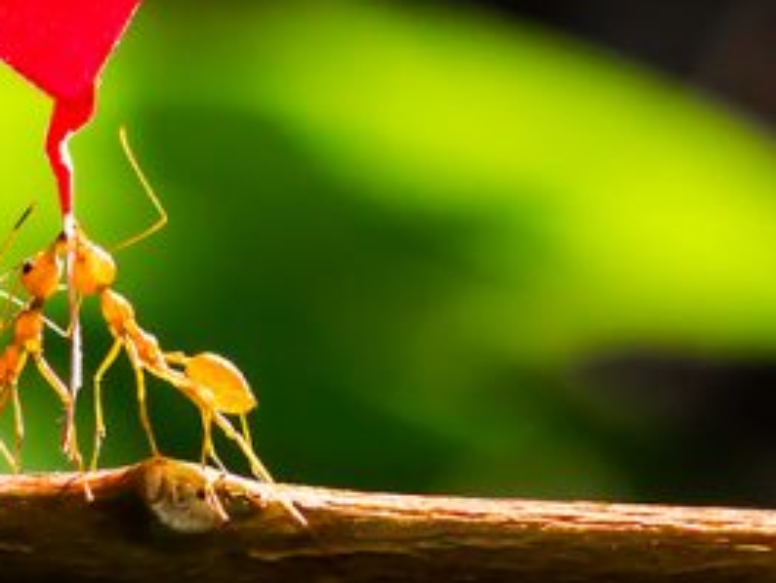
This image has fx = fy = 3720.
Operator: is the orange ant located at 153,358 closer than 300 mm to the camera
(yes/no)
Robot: Yes
